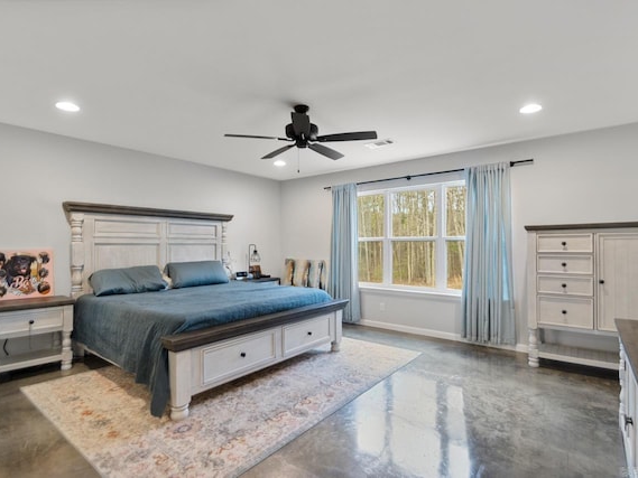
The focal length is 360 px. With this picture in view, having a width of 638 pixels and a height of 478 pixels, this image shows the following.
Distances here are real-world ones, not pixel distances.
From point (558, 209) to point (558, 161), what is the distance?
526 mm

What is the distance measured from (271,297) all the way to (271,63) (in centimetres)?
216

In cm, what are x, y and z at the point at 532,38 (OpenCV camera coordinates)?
(122, -115, 206)

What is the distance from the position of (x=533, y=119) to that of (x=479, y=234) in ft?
4.74

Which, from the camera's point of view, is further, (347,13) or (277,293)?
(277,293)

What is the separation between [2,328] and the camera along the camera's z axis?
318cm

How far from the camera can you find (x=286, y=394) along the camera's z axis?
117 inches

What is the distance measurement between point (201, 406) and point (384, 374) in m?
1.67

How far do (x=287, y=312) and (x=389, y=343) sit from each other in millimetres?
1674

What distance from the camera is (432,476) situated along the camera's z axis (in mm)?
1959

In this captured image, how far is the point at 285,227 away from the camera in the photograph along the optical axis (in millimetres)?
6509

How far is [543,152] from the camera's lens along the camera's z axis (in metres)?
4.01

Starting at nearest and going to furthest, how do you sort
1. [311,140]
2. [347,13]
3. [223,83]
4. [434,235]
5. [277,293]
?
[347,13], [223,83], [311,140], [277,293], [434,235]

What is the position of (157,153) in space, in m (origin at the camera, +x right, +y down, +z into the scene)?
(-2.13, -1.12, 4.69)

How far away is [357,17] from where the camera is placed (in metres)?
1.88

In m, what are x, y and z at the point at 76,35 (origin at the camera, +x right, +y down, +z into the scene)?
(-1.37, -1.15, 2.01)

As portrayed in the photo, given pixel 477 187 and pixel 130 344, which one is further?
pixel 477 187

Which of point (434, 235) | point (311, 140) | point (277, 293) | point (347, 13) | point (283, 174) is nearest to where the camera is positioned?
point (347, 13)

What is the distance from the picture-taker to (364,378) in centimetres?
331

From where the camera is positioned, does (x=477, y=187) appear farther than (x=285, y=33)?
Yes

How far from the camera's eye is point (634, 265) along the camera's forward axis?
317cm

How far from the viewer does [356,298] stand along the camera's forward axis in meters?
5.46

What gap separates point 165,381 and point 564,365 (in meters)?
3.79
